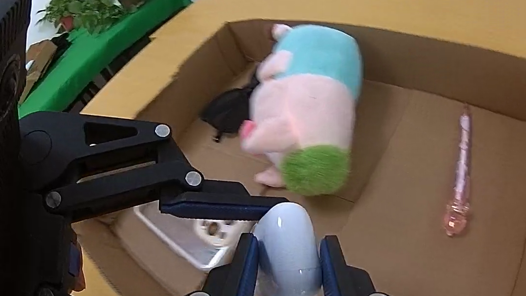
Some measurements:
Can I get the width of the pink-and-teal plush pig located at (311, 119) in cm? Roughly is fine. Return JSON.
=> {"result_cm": 10}
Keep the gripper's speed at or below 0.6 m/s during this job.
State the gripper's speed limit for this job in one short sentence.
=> The speed limit is 0.6 m/s.
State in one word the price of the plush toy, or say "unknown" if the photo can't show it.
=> Unknown
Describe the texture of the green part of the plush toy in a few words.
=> Fuzzy and tufted
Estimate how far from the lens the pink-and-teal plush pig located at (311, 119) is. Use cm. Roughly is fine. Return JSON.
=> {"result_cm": 25}
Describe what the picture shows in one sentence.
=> A black gripper holds a smooth, rounded pale object over an open cardboard box containing a plush toy, a pink pen-like stick and a few other items.
